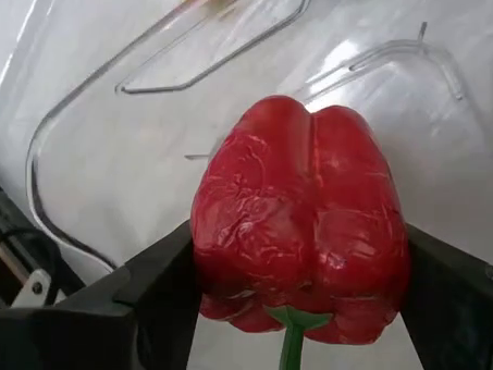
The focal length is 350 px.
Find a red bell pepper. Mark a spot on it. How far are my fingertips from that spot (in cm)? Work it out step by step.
Where the fingertips would meet: at (296, 239), depth ~ 11.0 cm
Red bell pepper: at (302, 259), depth ~ 8.0 cm
Ahead = object depth - fingertip depth = 8.0 - 11.0 = -3.0 cm
Right of the fingertips ~ -0.1 cm
Down from the fingertips ~ 0.0 cm
Distance = sqrt(ahead**2 + right**2 + down**2) = sqrt((-3.0)**2 + (-0.1)**2 + 0.0**2) = 3.0 cm
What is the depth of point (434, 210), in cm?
19.3
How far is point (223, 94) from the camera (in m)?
0.225
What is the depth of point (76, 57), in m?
0.260
